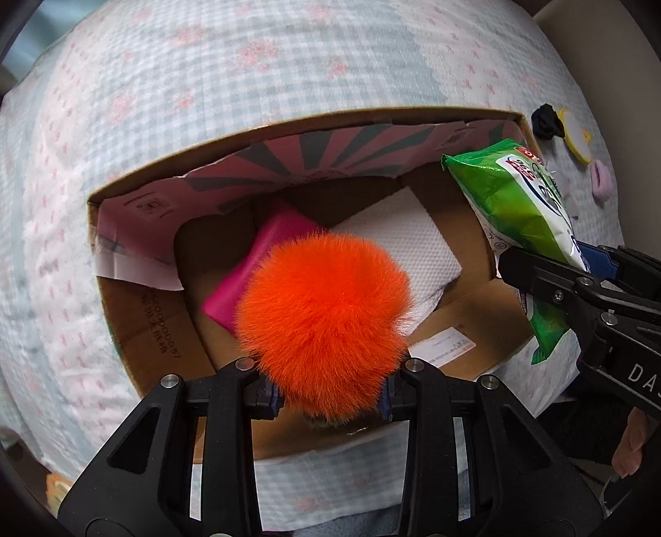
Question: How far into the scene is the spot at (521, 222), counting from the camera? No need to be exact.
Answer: 3 inches

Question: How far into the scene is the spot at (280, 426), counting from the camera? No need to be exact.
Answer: 5 inches

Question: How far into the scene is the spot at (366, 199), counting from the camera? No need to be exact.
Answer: 8 inches

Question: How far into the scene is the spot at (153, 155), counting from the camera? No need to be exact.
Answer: 7 inches

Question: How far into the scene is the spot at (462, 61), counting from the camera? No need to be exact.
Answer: 10 inches

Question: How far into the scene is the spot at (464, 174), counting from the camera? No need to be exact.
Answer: 4 inches

